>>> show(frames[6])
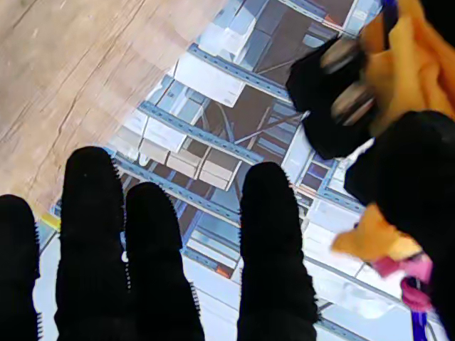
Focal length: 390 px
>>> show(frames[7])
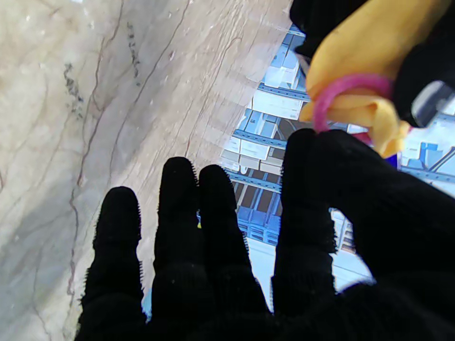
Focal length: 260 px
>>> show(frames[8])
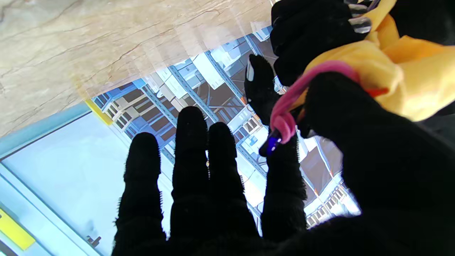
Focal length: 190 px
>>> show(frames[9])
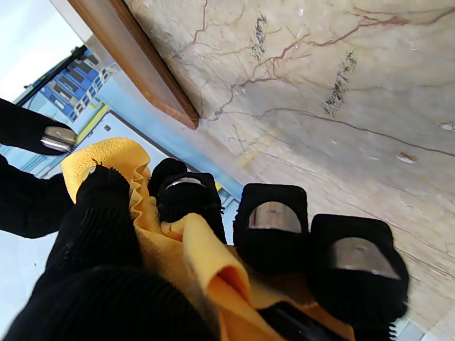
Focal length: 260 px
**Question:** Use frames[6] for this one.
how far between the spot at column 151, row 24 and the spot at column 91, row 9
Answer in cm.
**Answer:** about 14.8 cm

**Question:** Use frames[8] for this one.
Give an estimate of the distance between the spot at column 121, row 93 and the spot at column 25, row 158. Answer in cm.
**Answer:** about 20.2 cm

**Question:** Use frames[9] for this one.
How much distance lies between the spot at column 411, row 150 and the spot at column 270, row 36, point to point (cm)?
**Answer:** about 9.3 cm

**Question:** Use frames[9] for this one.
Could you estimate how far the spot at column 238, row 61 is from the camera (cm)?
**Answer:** about 18.9 cm

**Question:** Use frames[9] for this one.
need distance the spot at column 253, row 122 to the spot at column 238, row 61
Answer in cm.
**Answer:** about 7.2 cm

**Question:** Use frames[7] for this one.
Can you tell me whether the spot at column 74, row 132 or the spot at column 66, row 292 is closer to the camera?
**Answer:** the spot at column 74, row 132

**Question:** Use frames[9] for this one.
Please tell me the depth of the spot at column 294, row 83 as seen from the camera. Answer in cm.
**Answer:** about 16.0 cm

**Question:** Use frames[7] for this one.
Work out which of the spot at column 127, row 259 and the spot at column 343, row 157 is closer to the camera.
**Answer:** the spot at column 343, row 157

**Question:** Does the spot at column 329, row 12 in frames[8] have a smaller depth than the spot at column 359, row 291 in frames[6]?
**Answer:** yes

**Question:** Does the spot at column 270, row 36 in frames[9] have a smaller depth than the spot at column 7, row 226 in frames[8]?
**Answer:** yes

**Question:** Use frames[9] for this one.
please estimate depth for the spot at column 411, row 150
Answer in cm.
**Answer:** about 13.2 cm

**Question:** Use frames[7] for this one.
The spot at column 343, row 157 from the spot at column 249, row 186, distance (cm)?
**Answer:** about 42.0 cm

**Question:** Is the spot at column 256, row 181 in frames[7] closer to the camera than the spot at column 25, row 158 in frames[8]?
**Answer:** no

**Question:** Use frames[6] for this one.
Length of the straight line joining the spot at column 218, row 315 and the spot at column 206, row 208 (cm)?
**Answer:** about 13.6 cm

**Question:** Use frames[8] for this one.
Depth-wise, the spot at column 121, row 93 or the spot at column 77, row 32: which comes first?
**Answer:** the spot at column 77, row 32

